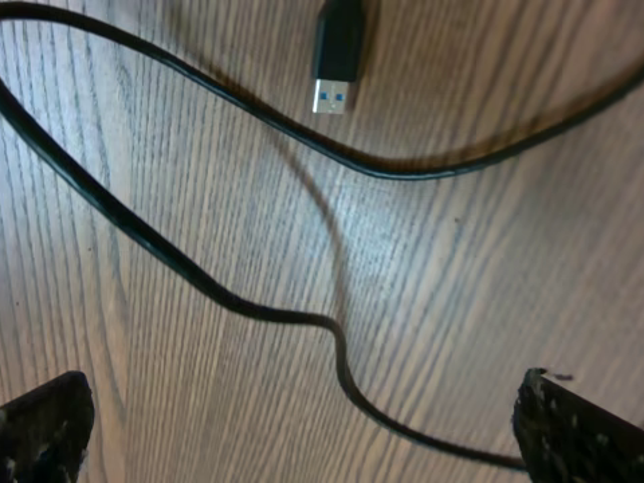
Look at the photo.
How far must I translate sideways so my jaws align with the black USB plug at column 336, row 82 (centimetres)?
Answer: right: 1.2 centimetres
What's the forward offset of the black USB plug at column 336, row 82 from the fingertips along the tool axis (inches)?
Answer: 4.0 inches
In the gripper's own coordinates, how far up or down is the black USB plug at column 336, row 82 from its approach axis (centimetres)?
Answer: up: 5.4 centimetres
